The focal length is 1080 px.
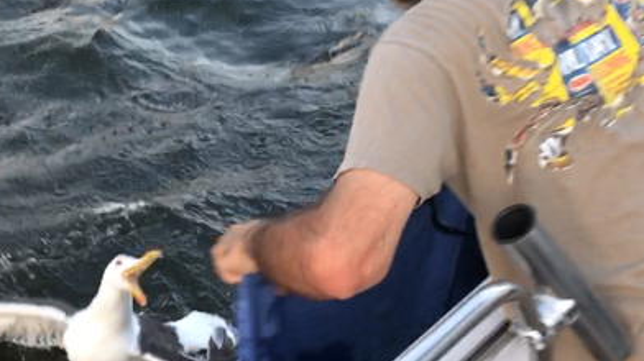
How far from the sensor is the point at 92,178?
5.55 metres

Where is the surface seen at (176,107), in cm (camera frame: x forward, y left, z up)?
(609, 83, 42)

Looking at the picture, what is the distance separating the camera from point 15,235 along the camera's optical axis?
5.20 m

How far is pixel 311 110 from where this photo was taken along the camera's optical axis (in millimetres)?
6021

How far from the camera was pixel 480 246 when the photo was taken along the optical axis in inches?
95.1

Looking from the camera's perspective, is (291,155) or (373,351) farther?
(291,155)

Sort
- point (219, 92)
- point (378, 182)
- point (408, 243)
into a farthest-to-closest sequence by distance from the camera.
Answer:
1. point (219, 92)
2. point (408, 243)
3. point (378, 182)

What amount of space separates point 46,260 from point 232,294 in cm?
92

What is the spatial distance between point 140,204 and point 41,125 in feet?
3.13

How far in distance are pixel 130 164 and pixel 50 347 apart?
4.33ft

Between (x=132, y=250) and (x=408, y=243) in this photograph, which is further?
(x=132, y=250)

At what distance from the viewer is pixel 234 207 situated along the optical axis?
17.6 feet

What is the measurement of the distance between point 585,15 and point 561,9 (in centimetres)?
5

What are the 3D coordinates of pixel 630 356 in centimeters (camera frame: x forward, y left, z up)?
(209, -57, -33)

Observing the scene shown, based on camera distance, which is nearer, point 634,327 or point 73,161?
point 634,327

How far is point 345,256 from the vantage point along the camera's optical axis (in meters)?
1.96

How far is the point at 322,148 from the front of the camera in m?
5.75

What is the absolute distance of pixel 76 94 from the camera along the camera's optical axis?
620 cm

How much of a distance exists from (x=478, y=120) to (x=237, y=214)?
3.42m

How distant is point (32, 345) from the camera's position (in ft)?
15.1

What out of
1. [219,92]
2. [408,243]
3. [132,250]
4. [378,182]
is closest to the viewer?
[378,182]

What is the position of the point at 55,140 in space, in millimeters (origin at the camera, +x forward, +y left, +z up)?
(5832, 1467, 220)

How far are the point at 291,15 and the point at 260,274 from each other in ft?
16.4
